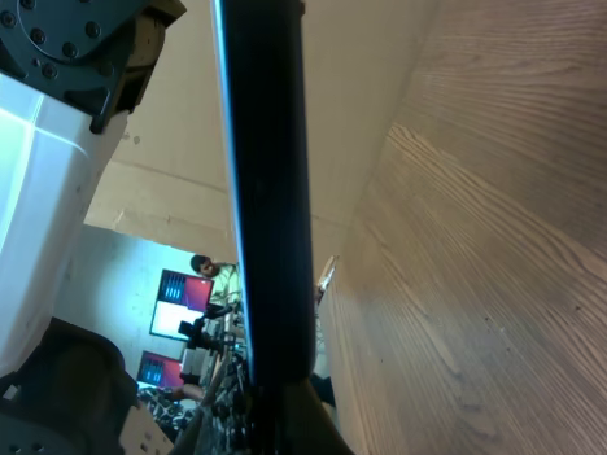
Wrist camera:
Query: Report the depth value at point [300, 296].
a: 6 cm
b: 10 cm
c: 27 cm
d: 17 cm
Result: a
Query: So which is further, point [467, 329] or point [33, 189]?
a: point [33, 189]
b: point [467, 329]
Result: b
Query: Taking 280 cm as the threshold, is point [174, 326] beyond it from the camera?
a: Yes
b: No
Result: a
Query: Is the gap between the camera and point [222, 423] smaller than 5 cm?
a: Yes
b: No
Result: b
